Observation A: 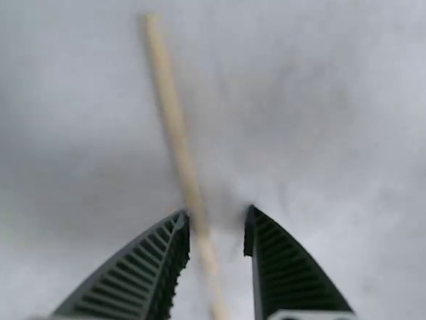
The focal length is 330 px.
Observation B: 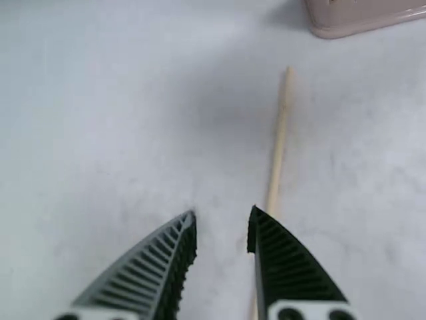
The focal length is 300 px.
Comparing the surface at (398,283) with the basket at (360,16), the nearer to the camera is the surface at (398,283).
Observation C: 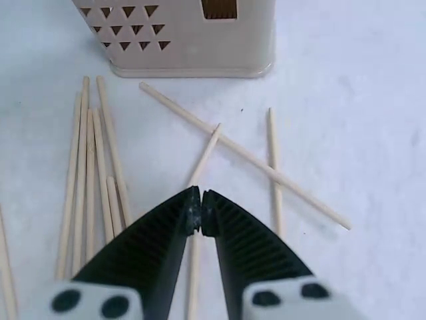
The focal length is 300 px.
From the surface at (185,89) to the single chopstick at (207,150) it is 64 mm.
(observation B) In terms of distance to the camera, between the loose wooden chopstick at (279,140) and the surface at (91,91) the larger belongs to the surface at (91,91).
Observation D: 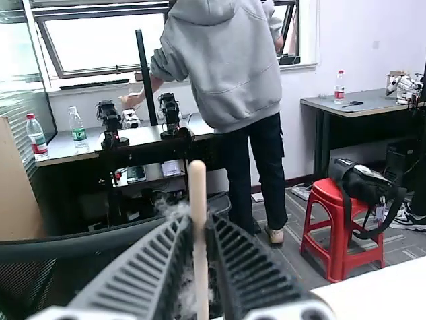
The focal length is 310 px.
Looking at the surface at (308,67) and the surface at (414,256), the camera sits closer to the surface at (414,256).
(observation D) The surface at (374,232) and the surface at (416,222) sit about 611 mm from each other.
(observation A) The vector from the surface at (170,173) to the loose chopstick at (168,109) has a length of 24 mm.
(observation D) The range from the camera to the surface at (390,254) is 1739 mm.
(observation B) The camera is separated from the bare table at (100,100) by 224 mm.
